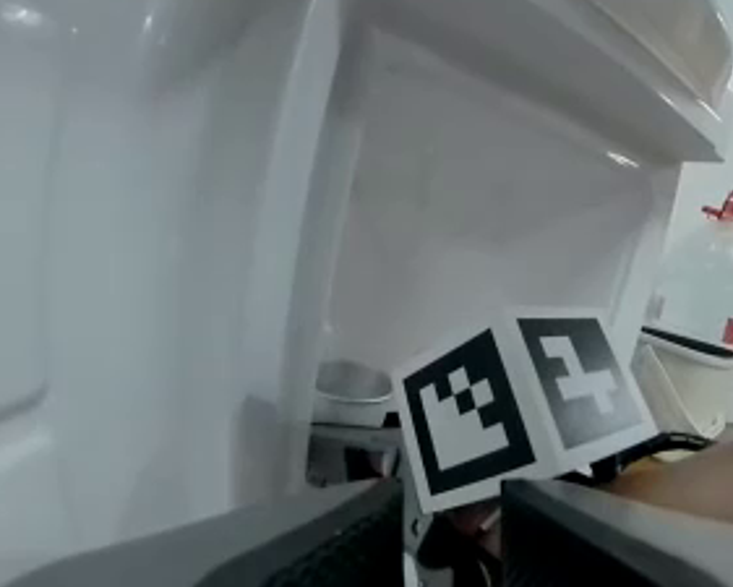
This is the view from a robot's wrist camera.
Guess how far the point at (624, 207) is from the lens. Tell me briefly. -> 0.262 metres from the camera.
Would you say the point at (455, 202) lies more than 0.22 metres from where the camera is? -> yes
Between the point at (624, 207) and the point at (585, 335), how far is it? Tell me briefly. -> Just about 0.188 metres.
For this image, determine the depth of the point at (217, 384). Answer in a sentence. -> The camera is 0.152 metres from the point at (217, 384).
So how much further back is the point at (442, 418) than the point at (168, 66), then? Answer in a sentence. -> I'd say 0.032 metres.
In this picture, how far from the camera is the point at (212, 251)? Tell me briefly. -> Estimated at 0.137 metres.
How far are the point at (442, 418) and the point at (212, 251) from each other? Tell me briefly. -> Roughly 0.104 metres in a straight line.
